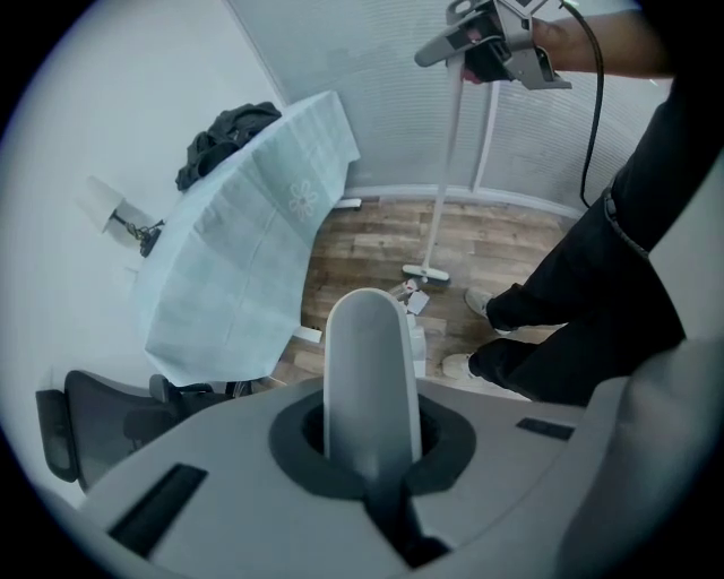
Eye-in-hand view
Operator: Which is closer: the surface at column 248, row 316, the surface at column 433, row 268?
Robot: the surface at column 248, row 316
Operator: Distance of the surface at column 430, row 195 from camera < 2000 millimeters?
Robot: yep
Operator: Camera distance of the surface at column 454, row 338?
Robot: 750 millimeters
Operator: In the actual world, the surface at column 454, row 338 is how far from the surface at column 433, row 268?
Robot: 389 millimeters
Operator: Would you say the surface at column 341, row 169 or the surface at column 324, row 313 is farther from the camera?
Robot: the surface at column 324, row 313
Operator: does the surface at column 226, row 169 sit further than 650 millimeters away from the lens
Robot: nope
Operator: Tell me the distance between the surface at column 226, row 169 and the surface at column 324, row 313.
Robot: 801 millimeters
